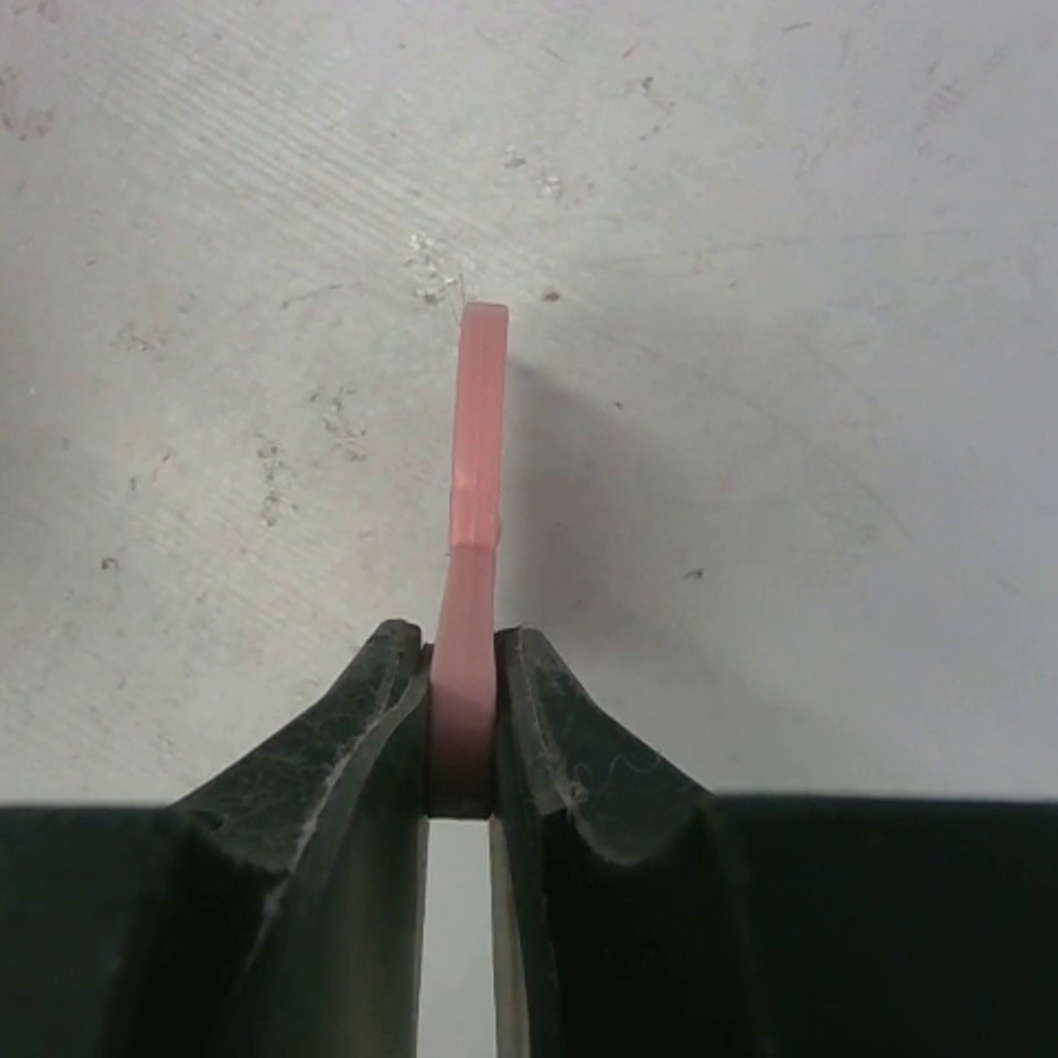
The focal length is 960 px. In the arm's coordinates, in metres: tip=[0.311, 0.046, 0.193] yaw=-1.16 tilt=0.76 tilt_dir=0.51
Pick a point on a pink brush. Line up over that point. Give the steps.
Pink brush: pixel (477, 461)
Going straight down, the gripper lands at: (458, 644)
Offset right in the image: about -0.001 m
Offset up in the image: about 0.026 m
Image right, in the arm's axes = (cos(yaw), sin(yaw)) = (cos(-1.16), sin(-1.16)) = (0.399, -0.917)
Image up, in the arm's axes = (-sin(yaw), cos(yaw)) = (0.917, 0.399)
Move = offset right * image right + offset up * image up = -0.001 * (0.399, -0.917) + 0.026 * (0.917, 0.399) = (0.023, 0.011) m
Goal = tip + move = (0.311, 0.046) + (0.023, 0.011) = (0.334, 0.057) m
Length of the move = sqrt(0.023^2 + 0.011^2) = 0.025 m
Already lined up (within 0.02 m)? 0.025 >= 0.02, so no
